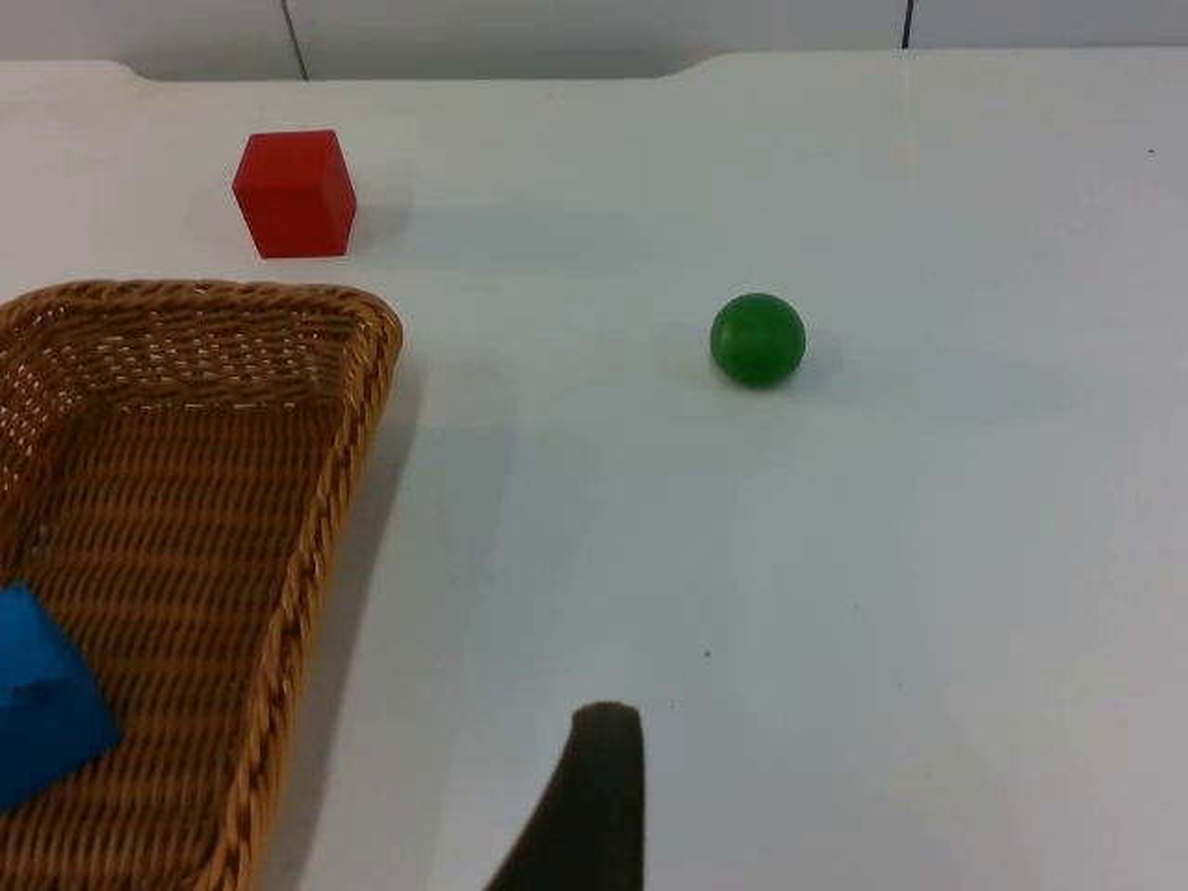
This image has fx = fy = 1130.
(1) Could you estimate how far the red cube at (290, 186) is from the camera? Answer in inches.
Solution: approx. 23.3in
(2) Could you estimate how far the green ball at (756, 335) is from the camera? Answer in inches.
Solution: approx. 20.2in
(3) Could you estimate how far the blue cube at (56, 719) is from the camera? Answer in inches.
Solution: approx. 15.5in
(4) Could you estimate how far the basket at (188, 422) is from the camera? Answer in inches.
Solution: approx. 21.0in
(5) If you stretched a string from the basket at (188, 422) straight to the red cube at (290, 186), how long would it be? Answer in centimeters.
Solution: approx. 14.3cm
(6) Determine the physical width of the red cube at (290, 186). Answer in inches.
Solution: approx. 2.6in
